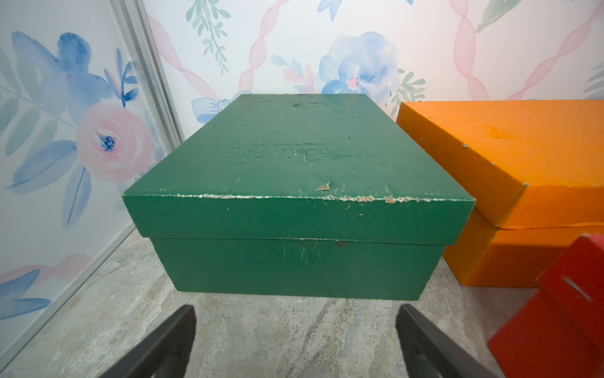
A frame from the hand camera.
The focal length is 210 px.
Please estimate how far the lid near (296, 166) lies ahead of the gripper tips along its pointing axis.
around 106 millimetres

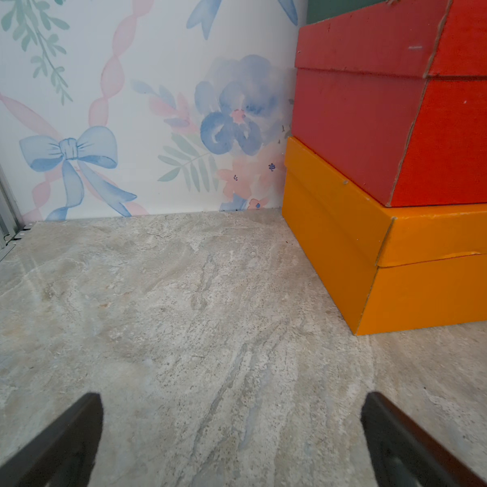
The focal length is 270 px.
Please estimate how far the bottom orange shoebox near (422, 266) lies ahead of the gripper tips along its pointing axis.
around 124 millimetres

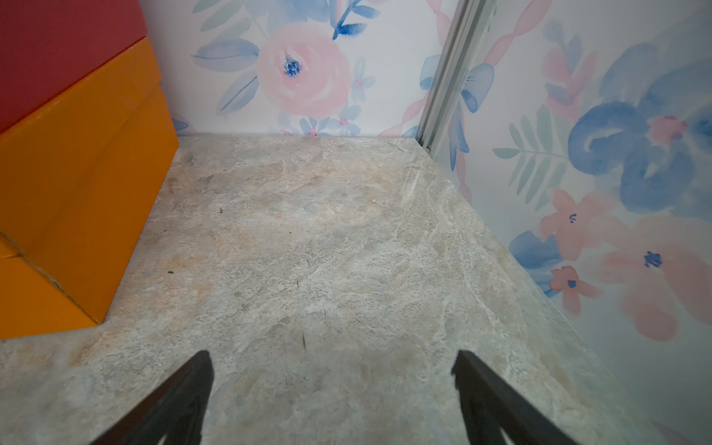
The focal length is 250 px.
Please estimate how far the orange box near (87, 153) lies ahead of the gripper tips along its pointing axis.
around 111 millimetres

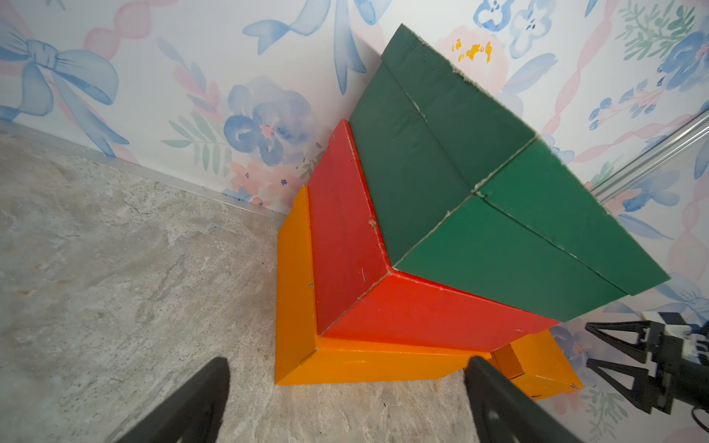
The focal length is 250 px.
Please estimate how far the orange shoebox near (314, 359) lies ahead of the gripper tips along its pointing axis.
around 112 millimetres

